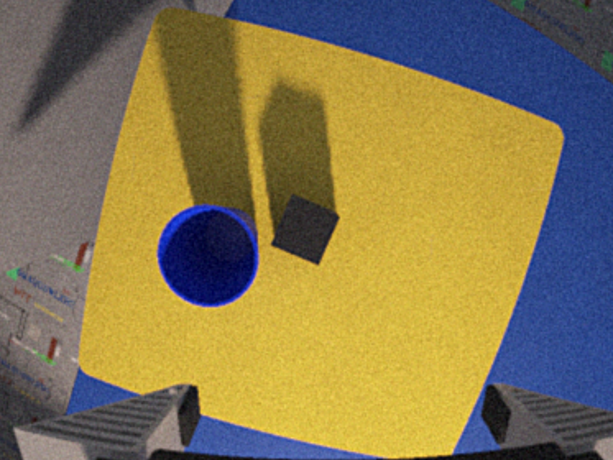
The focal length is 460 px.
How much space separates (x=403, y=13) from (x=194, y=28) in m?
0.213

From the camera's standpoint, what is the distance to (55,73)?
70.4 cm

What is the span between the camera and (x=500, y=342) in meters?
0.469

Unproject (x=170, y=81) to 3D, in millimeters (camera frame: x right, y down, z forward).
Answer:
(-138, -150, 431)

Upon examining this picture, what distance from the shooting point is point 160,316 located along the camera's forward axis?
0.465m

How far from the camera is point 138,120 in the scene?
437 millimetres

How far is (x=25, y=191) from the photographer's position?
0.786 metres

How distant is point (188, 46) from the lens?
0.427m

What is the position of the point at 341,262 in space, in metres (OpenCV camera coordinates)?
(0.035, 0.032, 0.456)

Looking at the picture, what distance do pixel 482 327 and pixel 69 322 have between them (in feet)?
4.505

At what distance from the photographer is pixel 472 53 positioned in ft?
1.402

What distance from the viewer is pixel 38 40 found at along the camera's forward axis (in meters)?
0.609

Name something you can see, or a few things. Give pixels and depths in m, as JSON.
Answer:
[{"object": "cup", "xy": [209, 255], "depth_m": 0.443}, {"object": "block", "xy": [304, 229], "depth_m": 0.404}]
